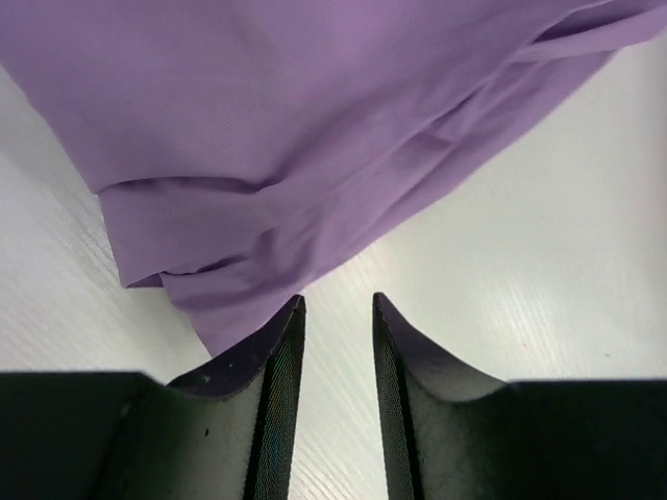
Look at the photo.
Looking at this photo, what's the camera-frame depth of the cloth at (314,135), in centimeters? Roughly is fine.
16 cm.
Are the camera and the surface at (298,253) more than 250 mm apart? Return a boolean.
False
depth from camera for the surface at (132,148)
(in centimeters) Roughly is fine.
15 cm.
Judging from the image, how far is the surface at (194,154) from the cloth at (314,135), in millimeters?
47 mm.
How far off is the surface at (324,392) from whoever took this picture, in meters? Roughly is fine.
0.24 m.
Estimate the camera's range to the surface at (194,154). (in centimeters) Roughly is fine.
15 cm.
